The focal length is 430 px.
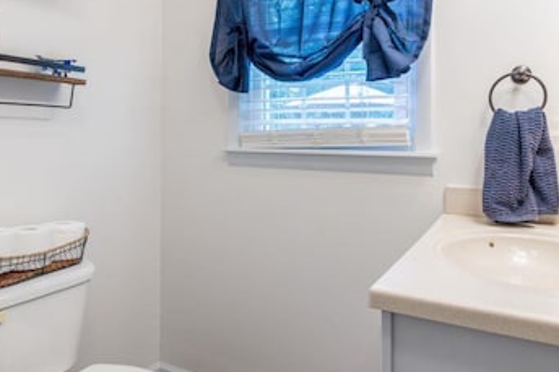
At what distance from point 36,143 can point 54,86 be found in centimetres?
22

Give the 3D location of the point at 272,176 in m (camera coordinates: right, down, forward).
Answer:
(-0.03, -0.05, 1.77)

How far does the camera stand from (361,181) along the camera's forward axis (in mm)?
1590

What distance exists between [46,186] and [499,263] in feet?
5.01

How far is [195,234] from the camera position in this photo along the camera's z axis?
1.99 metres

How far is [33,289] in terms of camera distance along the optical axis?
131 centimetres

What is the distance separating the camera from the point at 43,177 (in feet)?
5.15

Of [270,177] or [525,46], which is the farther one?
[270,177]

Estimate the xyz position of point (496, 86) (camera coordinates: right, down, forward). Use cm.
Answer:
(72, -33, 136)

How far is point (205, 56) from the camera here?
188 cm

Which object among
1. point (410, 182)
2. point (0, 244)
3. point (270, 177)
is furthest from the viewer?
point (270, 177)

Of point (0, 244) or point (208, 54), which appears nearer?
point (0, 244)

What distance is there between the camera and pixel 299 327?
1760 millimetres

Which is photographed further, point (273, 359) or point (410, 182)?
point (273, 359)

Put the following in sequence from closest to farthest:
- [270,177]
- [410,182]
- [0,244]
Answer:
[0,244], [410,182], [270,177]

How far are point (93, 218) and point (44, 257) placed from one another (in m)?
0.41

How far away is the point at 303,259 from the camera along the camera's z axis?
5.68 ft

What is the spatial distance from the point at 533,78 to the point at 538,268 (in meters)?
0.59

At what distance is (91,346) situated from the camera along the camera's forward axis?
1.83 m

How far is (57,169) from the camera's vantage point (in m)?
1.62

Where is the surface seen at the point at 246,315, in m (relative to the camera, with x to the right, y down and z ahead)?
(-0.14, 0.54, 1.89)

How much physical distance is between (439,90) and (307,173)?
1.91ft

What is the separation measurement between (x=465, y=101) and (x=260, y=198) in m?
0.88
